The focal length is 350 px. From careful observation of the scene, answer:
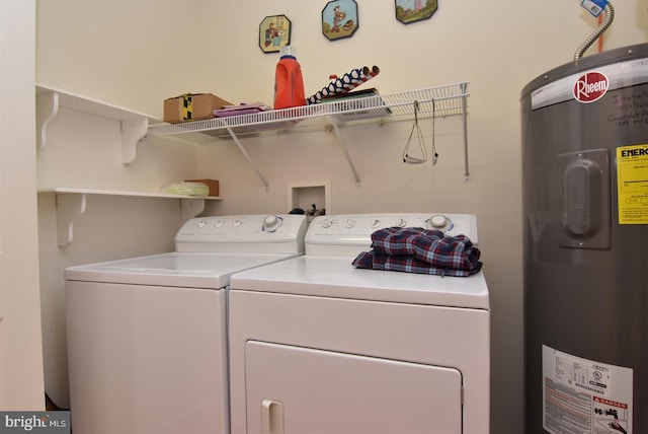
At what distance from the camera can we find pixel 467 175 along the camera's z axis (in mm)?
1614

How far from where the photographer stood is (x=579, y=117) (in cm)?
99

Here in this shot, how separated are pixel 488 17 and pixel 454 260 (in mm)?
1244

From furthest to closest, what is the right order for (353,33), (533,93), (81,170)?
(353,33) > (81,170) > (533,93)

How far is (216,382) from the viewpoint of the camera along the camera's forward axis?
1023 millimetres

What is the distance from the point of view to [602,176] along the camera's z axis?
0.94 metres

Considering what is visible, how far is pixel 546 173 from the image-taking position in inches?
42.5

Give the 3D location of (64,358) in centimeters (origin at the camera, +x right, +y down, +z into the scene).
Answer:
(-108, 59, 144)

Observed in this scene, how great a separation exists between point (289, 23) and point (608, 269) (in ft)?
6.10

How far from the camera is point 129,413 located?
115cm

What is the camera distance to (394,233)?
1.18 metres

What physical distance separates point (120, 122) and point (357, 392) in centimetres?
162

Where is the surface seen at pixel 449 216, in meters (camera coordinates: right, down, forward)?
(0.51, 0.00, 1.41)

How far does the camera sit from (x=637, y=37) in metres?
1.37

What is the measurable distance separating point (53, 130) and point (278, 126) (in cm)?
95

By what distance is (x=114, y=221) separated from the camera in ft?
5.42

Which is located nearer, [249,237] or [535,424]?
[535,424]

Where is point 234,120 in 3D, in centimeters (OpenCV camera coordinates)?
(-43, -47, 168)

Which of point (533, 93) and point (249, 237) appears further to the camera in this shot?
point (249, 237)

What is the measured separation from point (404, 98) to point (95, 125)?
56.4 inches

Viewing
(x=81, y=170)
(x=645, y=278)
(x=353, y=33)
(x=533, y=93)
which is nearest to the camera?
(x=645, y=278)

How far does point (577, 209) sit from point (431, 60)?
3.38 ft
